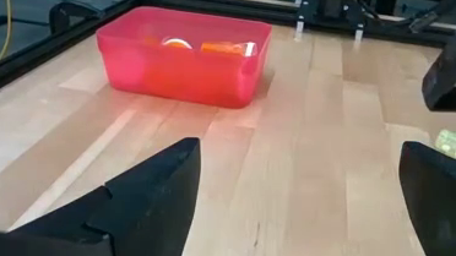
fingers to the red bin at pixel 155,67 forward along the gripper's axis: 12.4in
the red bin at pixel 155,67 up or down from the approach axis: down
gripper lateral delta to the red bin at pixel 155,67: left by 5.2in
